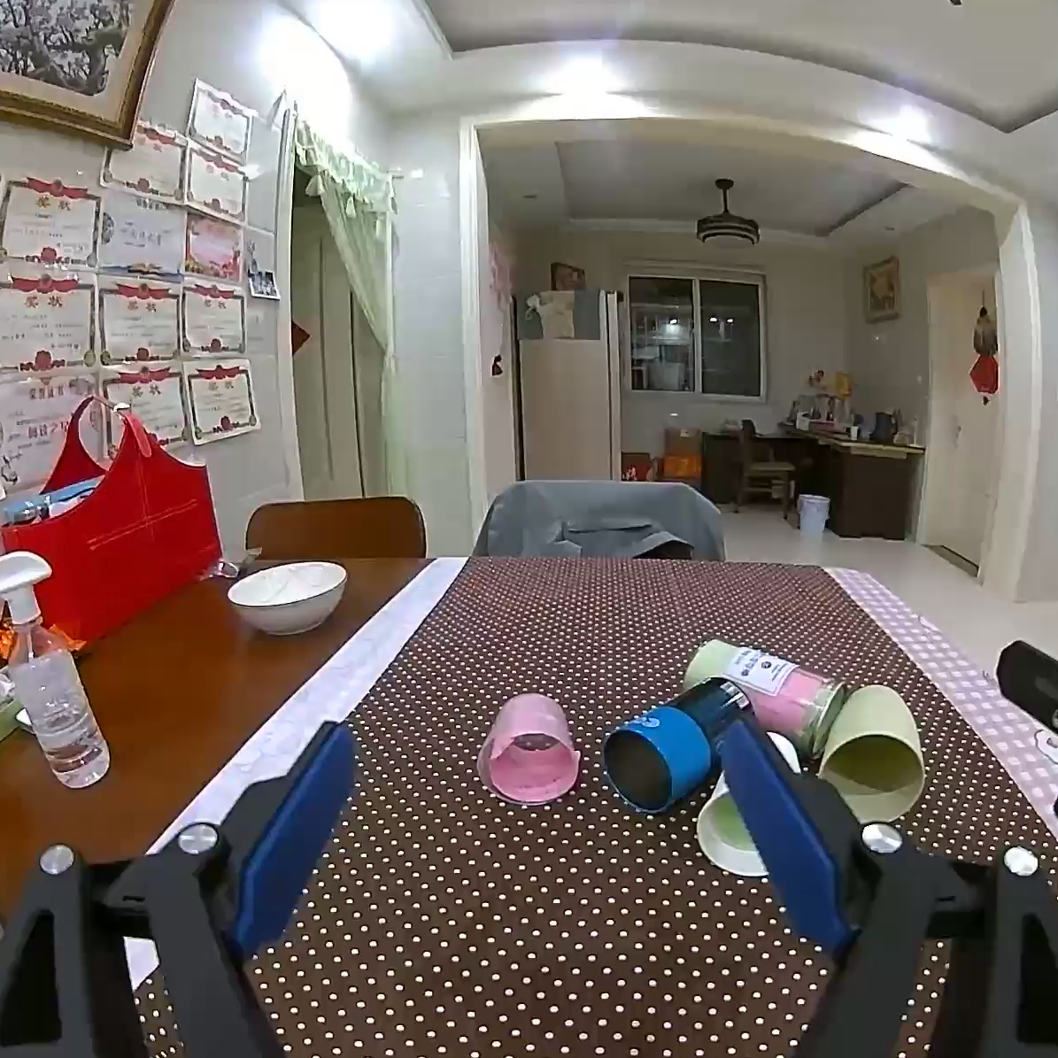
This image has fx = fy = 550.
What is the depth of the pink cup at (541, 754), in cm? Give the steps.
Actual size ≈ 6.9 cm
Edge pixels: (490, 731), (578, 771)
Size in the image = √((578 - 490)² + (771 - 731)²) = 97 px
Distance = focal length · actual size / size in the image = 550 · 6.9 / 97 = 39.1 cm
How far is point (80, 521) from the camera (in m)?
0.60
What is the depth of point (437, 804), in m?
0.38
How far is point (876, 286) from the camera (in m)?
3.59
